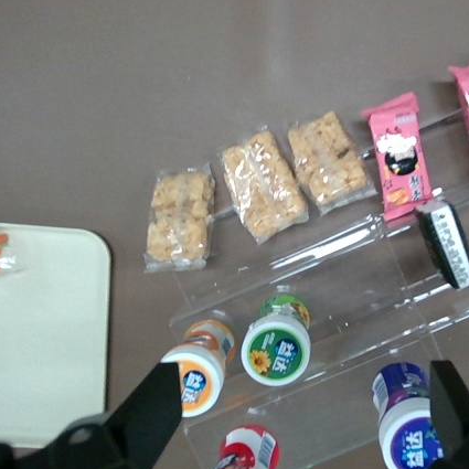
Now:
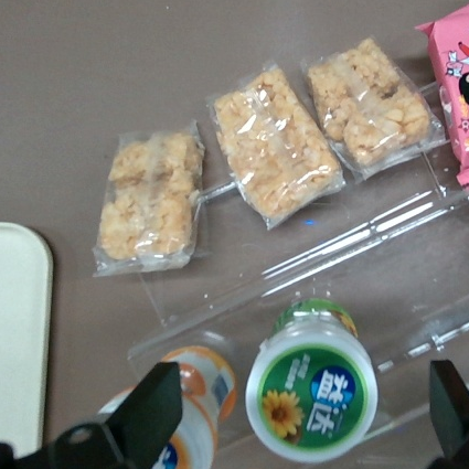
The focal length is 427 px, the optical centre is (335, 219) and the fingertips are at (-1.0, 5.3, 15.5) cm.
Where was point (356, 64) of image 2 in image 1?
[321, 131]
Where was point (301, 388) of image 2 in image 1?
[270, 349]
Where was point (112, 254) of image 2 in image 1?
[155, 258]
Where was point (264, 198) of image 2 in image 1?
[255, 224]
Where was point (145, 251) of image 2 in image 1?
[177, 257]
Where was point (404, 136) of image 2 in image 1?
[348, 189]
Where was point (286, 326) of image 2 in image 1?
[264, 314]
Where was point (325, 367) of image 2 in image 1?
[282, 339]
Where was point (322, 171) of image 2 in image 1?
[293, 209]
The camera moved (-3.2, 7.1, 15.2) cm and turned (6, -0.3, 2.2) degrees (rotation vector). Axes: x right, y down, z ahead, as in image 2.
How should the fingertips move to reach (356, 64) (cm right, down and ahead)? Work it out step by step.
Same point in image 1: (321, 131)
Lens distortion: small
Corrected for the turn = (321, 131) rotated by (-6, 0.3, -2.2) degrees = (321, 177)
Disparity in y = 177 - 64 = 113 px
Pixels from centre = 177 - 219 = -42 px
Depth = (focal length * move down - pixels from centre * move ahead) / disparity = (427 * 7.1 - (-42) * 15.2) / 113 = (3031.7 - (-638.4)) / 113 = 3670.1 / 113 = 32.5 cm
Right of the camera = (x - centre x) * depth / focal length = (356 - 335) * 32.5 / 427 = 1.6 cm
Down from the camera = (y - centre y) * depth / focal length = (64 - 219) * 32.5 / 427 = -11.8 cm
From the fingertips = (right, down, depth) - fingertips = (1.6, -11.8, 32.5) - (-1.0, 5.3, 15.5) = (2.6, -17.1, 17.0) cm
Between the fingers? no
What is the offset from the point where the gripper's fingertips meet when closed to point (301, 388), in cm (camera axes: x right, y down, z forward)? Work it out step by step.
Same point in image 1: (270, 349)
Lens distortion: small, but the shift is too small to rely on once the turn is undone
Depth: about 17.4 cm
Right of the camera = (x - centre x) * depth / focal length = (301 - 335) * 17.4 / 427 = -1.4 cm
Down from the camera = (y - centre y) * depth / focal length = (388 - 219) * 17.4 / 427 = 6.9 cm
From the fingertips = (right, down, depth) - fingertips = (-1.4, 6.9, 17.4) - (-1.0, 5.3, 15.5) = (-0.4, 1.6, 1.9) cm
Between the fingers? no
